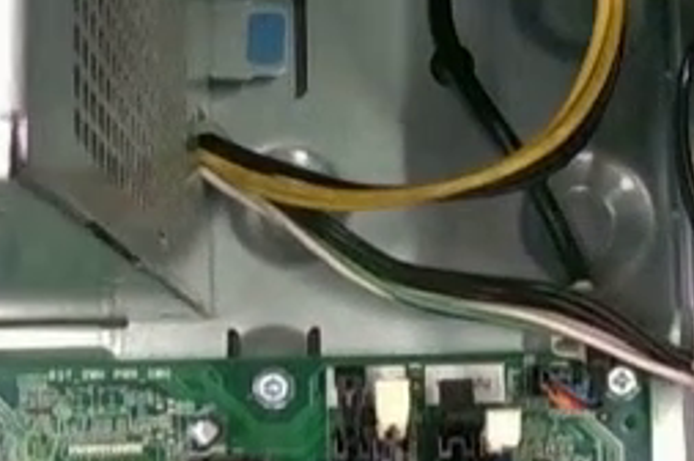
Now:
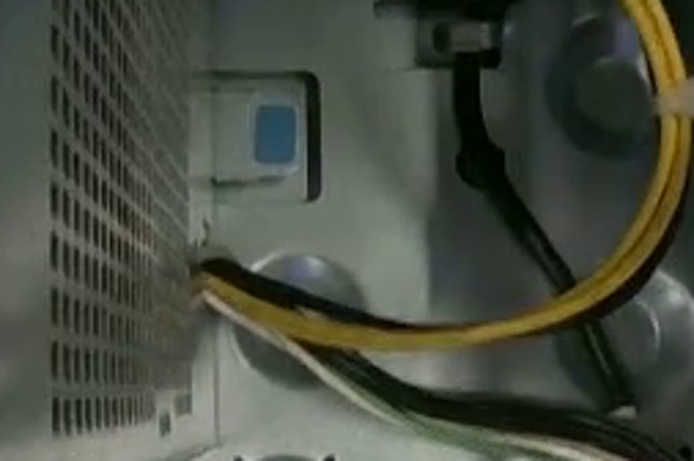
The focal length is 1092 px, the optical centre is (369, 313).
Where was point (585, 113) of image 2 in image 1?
[548, 21]
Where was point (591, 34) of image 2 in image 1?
out of view
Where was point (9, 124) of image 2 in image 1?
out of view
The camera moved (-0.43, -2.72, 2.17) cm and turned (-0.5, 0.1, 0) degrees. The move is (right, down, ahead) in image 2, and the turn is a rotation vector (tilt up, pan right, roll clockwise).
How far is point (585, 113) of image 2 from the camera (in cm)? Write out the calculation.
In image 1: (548, 21)
Lens distortion: small
Corrected for the turn = (548, 21) rotated by (0.5, -0.1, 0) degrees = (546, 11)
Parallax in y = 11 - 113 = -102 px
Pixels from centre = 11 - 313 = -302 px
Depth = (focal length · move down - pixels from centre · move ahead) / parallax = (1092 · (-2.72) - (-302) · 2.17) / (-102) = (-2970.24 - (-655.34)) / (-102) = -2314.9 / (-102) = 22.7 cm
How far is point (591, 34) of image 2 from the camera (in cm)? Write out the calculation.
In image 1: out of view, so can't triangulate
Estimated depth ≈ 22.5 cm
